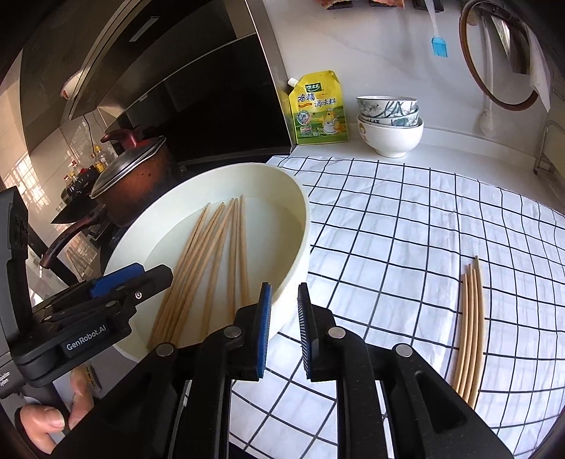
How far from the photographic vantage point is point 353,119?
0.424 metres

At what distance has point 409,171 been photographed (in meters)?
0.303

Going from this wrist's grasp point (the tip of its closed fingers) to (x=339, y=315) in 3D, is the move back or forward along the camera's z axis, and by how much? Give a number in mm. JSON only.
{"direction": "forward", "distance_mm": 74}

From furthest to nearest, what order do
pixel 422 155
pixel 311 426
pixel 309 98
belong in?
pixel 309 98 > pixel 422 155 > pixel 311 426

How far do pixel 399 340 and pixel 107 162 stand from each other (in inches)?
51.36

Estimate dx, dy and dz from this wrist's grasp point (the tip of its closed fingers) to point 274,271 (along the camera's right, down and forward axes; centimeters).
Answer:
(-1.1, -0.4, 10.2)

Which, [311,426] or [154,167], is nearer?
[311,426]

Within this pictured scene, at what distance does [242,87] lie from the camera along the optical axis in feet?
1.269

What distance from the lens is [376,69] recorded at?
1.043 ft

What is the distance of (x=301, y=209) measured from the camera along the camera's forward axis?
0.798 feet

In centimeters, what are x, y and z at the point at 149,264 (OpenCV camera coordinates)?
(-21.2, 3.8, 29.4)

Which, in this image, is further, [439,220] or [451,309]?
[439,220]

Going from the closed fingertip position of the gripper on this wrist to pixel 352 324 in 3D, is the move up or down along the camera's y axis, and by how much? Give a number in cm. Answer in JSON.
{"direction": "down", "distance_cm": 4.5}

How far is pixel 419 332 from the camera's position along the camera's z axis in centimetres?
16.4

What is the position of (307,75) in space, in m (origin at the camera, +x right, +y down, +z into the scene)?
(0.053, -0.378, 0.388)

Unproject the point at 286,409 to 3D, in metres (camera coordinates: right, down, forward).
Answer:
(0.003, 0.149, 0.150)

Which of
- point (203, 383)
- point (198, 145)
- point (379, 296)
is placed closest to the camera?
point (203, 383)

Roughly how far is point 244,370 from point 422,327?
0.184 m

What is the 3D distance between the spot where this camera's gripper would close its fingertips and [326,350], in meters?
0.060

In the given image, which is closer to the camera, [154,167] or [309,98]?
[154,167]

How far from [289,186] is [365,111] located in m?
0.220

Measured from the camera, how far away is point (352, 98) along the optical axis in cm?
39.1

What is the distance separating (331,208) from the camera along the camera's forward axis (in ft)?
1.016

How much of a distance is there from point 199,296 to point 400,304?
21.9 cm

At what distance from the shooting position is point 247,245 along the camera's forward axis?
0.267m

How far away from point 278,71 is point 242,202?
0.317 meters

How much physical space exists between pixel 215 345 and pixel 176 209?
32.4 cm
